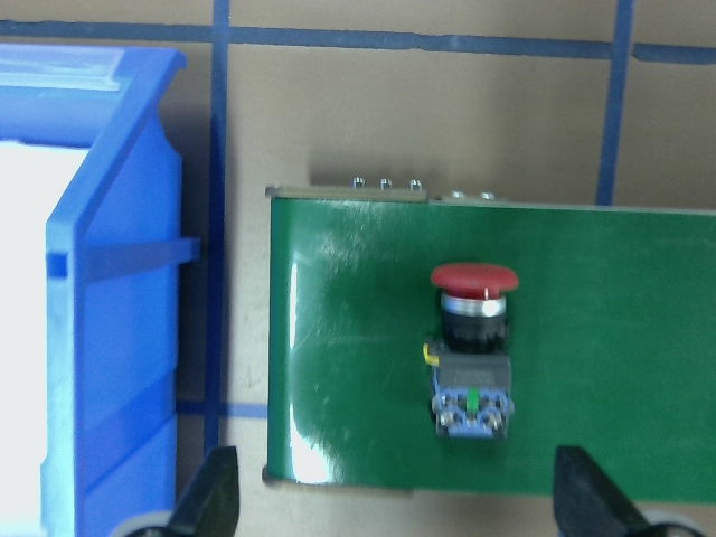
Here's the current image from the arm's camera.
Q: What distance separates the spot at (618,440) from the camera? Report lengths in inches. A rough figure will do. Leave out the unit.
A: 10
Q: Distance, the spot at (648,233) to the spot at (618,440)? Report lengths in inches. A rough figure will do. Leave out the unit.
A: 4
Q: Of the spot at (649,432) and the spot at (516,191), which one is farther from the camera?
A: spot at (516,191)
